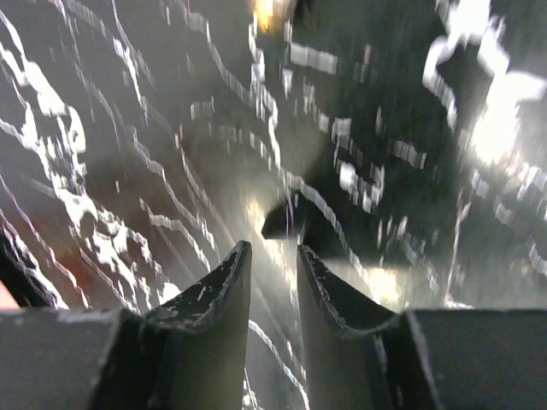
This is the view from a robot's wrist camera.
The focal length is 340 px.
The real-world distance between pixel (172, 33) and pixel (471, 144) is approximately 12.0 cm.
The distance of pixel (263, 271) from pixel (225, 32) is about 10.7 cm.
The image puts pixel (426, 227) at a depth of 12.5 cm.
When pixel (20, 206) and pixel (172, 33) are compared by camera distance, the farther is pixel (20, 206).
By my estimate, pixel (471, 144) is 10.8 cm from the camera.
